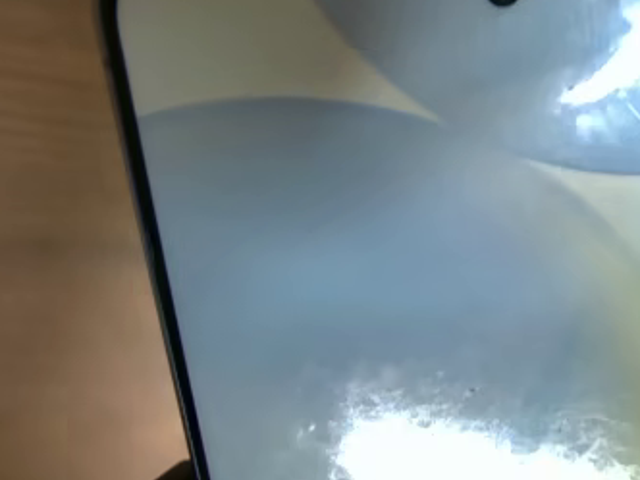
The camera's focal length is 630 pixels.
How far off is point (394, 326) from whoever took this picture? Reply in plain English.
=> Relative to the camera, point (394, 326) sits at a depth of 74mm.
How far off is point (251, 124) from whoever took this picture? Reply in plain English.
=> Relative to the camera, point (251, 124) sits at a depth of 67mm.
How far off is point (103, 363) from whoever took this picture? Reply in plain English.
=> Relative to the camera, point (103, 363) sits at a depth of 259mm.
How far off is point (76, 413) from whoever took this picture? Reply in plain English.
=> Relative to the camera, point (76, 413) sits at a depth of 274mm.
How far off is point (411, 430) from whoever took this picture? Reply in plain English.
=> Relative to the camera, point (411, 430) sits at a depth of 81mm.
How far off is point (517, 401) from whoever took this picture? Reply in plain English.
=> Relative to the camera, point (517, 401) sits at a depth of 76mm.
